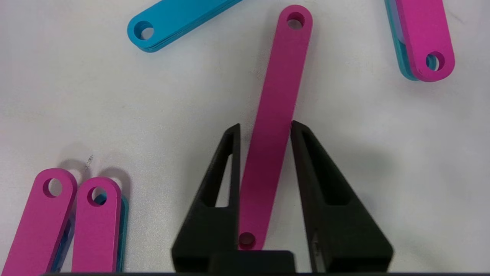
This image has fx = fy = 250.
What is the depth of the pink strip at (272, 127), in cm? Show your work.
Physical size ≈ 1.7 cm
Edge pixels: (255, 123), (289, 131)
Apparent size = √((289 − 255)² + (131 − 123)²) = 35 px
Depth = focal length × physical size / apparent size = 250 × 1.7 / 35 = 12.1 cm
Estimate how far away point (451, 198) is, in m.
0.13
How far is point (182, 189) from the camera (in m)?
0.13
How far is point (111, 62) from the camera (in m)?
0.13
